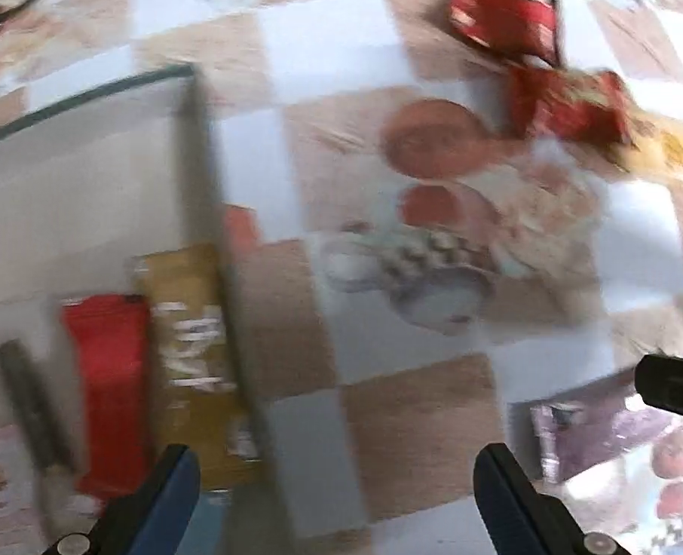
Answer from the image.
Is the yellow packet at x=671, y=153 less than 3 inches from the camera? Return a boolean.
False
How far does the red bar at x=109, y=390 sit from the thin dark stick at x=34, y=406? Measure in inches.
Around 1.7 inches.
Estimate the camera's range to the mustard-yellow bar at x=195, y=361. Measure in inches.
Around 6.4 inches.
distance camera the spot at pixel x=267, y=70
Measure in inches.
Around 7.9 inches.
